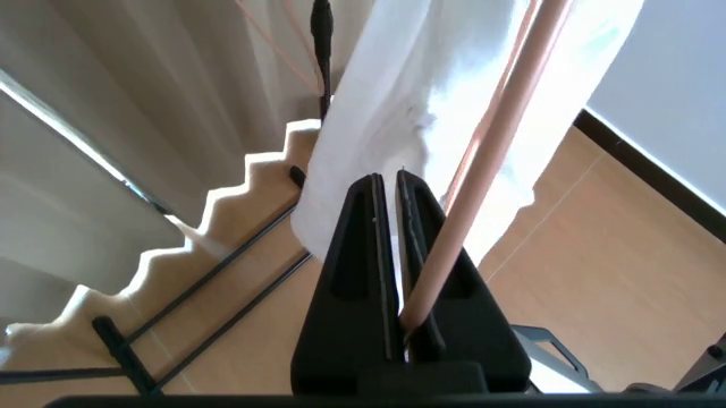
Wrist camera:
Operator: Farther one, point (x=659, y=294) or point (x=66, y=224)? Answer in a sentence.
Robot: Point (x=659, y=294) is farther.
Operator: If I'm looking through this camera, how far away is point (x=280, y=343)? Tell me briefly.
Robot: 1.081 m.
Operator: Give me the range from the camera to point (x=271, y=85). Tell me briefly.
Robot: 0.945 m, roughly.
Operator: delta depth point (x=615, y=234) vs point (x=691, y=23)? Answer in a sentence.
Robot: I'd say 0.274 m.
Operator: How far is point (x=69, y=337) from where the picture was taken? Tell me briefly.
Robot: 1.054 m or so.
